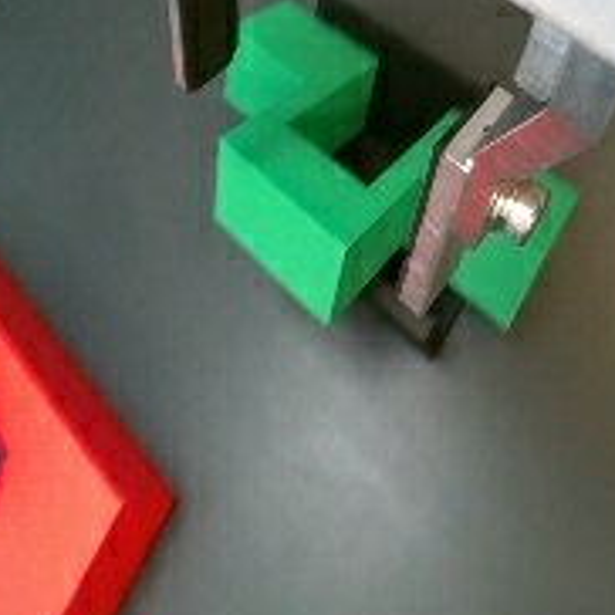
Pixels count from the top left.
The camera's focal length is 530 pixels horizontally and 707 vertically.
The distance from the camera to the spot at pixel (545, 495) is 23.8 centimeters.
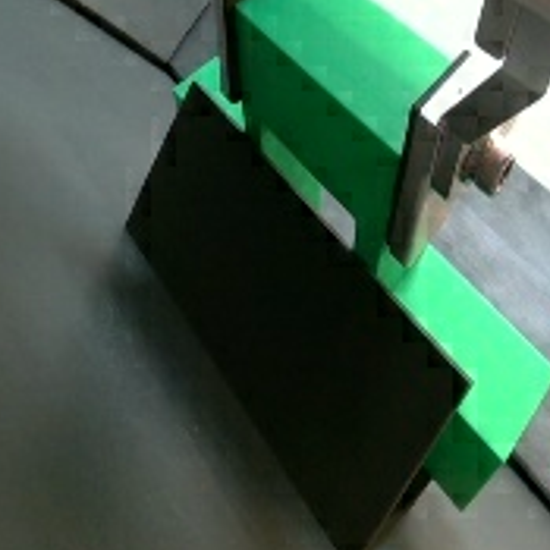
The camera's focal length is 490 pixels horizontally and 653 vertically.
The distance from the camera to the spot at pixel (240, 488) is 12.4 centimeters.
